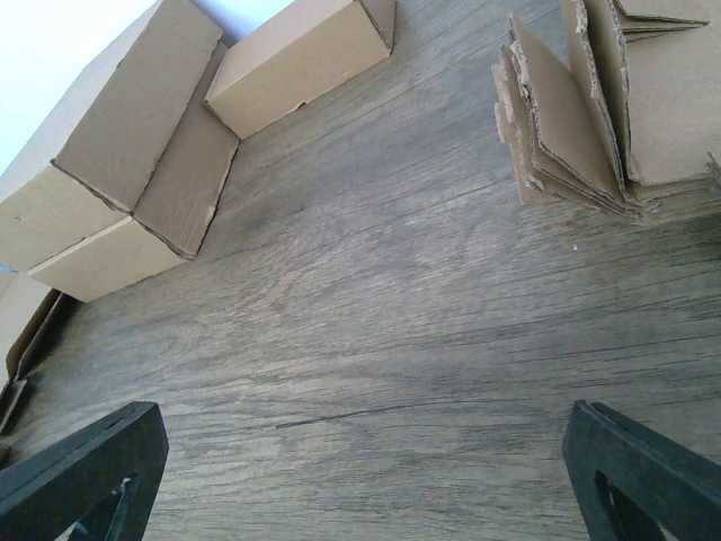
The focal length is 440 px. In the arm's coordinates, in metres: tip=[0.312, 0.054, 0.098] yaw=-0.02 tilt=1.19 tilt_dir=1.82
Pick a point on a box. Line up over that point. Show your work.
Box: pixel (319, 42)
Spot straight below the gripper: (502, 501)
Offset right in the image ≈ -0.070 m
Offset up in the image ≈ 0.341 m
Image right, in the arm's axes = (cos(yaw), sin(yaw)) = (cos(-0.02), sin(-0.02)) = (1.000, -0.020)
Image up, in the arm's axes = (-sin(yaw), cos(yaw)) = (0.020, 1.000)
Move = offset right × image right + offset up × image up = -0.070 × (1.000, -0.020) + 0.341 × (0.020, 1.000) = (-0.063, 0.342) m
Goal = tip + move = (0.312, 0.054) + (-0.063, 0.342) = (0.249, 0.396) m
Length of the move = √((-0.063)² + 0.342²) = 0.348 m
Lined up before the move (within 0.02 m)? 0.348 ≥ 0.02, so no
